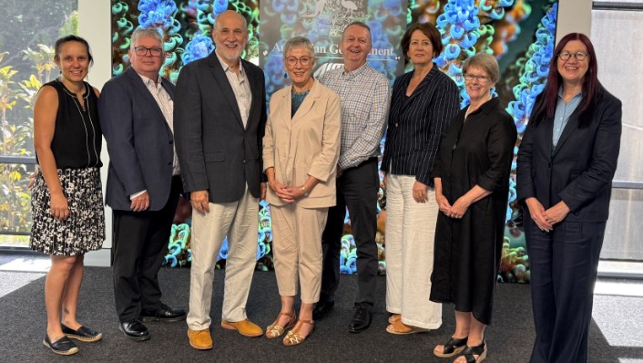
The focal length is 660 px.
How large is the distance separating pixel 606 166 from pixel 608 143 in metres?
0.10

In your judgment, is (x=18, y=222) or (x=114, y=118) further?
(x=18, y=222)

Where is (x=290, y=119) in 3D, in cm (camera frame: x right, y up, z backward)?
(-17, 34, -369)

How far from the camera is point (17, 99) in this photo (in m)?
5.72

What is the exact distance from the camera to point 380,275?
213 inches

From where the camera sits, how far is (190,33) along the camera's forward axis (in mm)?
5230

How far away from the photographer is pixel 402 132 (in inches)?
151

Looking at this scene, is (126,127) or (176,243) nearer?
(126,127)

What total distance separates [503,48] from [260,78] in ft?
7.27

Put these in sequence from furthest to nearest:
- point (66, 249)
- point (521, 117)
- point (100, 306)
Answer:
1. point (521, 117)
2. point (100, 306)
3. point (66, 249)

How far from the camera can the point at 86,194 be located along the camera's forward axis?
11.7 ft

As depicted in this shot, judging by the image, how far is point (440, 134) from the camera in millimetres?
3705

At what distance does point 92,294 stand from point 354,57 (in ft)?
8.02

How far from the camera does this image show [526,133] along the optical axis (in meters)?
3.21

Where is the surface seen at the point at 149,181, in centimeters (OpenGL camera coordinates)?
(-96, 0, -369)

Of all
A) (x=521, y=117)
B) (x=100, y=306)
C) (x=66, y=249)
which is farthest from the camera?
(x=521, y=117)

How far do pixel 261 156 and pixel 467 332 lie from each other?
152 centimetres

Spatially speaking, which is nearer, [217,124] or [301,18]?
[217,124]

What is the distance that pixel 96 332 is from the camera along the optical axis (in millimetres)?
3789

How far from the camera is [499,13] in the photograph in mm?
5062

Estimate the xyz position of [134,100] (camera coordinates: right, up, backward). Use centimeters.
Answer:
(-103, 44, -366)

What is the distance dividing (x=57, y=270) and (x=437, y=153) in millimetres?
2145

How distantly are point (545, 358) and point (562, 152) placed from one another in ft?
3.32
